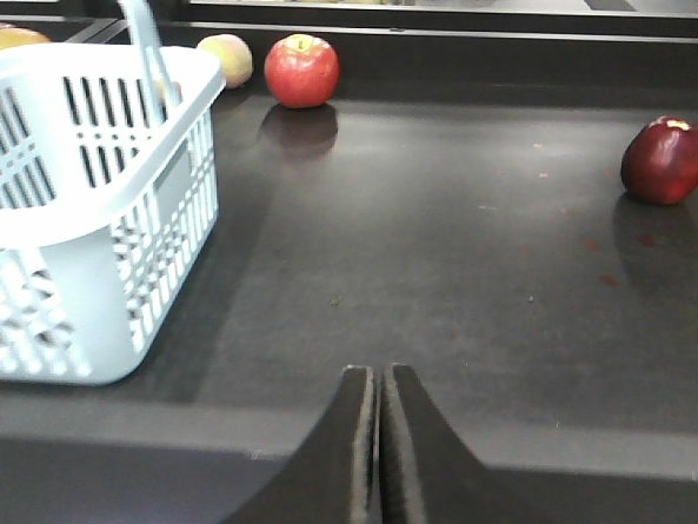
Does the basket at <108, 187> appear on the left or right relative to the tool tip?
left

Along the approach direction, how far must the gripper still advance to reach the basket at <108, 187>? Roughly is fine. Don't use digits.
two hundred fifteen millimetres

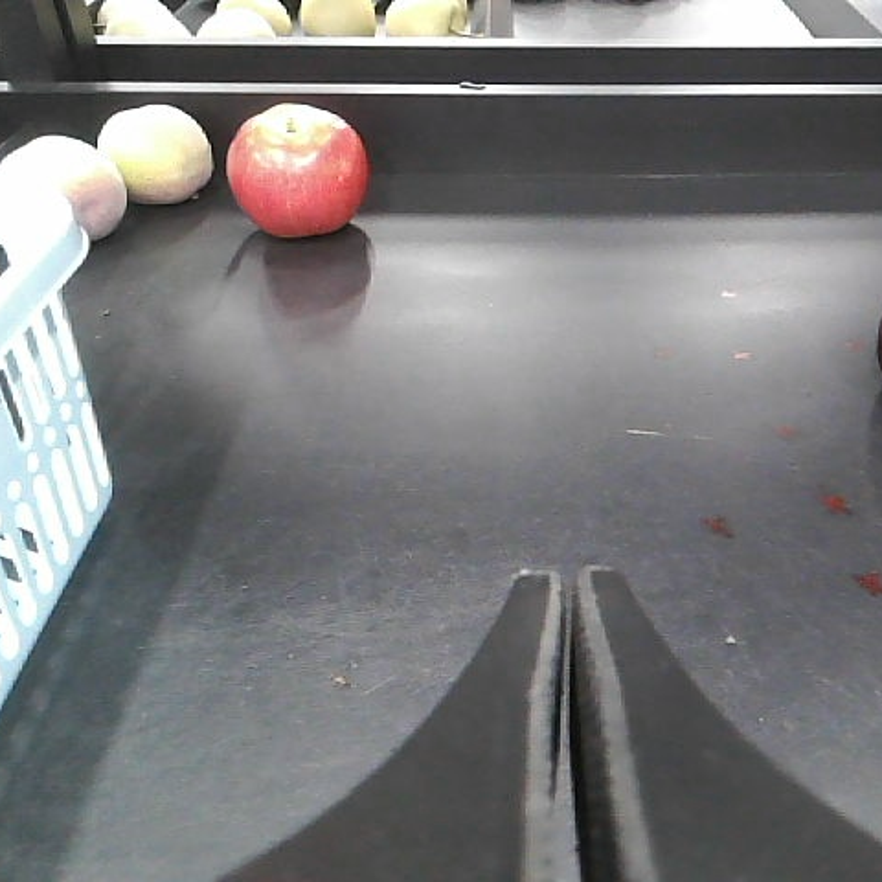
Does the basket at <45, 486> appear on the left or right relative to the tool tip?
left

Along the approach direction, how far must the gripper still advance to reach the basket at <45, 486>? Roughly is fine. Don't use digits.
two hundred fifty-one millimetres

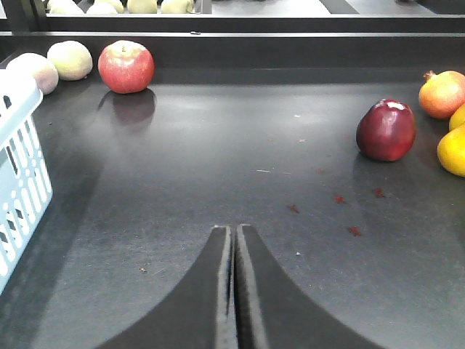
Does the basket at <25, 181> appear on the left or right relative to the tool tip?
left

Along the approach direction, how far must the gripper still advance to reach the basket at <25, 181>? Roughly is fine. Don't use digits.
two hundred forty-nine millimetres

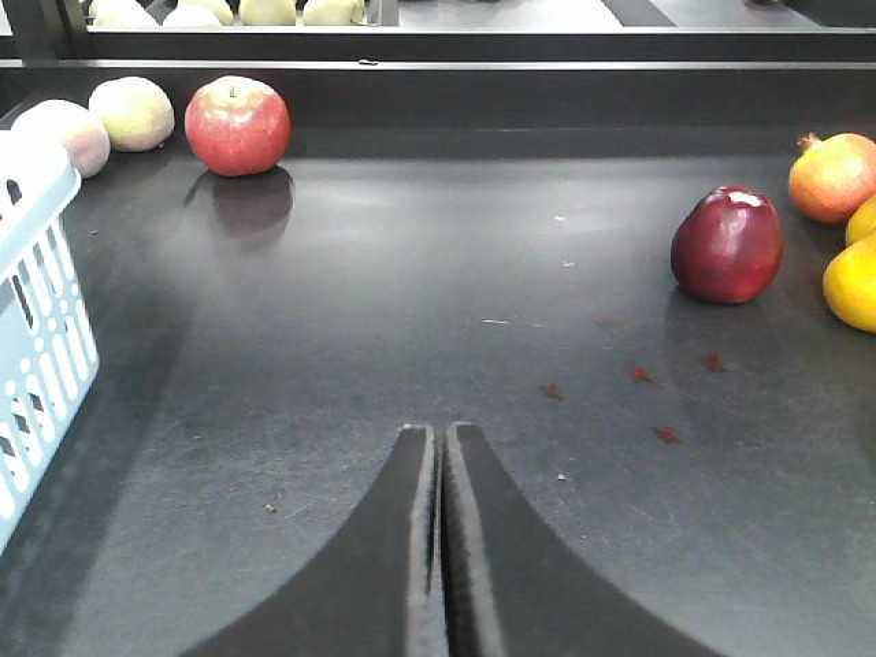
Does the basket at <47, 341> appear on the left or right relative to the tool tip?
left

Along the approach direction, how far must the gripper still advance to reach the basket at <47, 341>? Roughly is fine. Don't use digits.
two hundred fifty millimetres

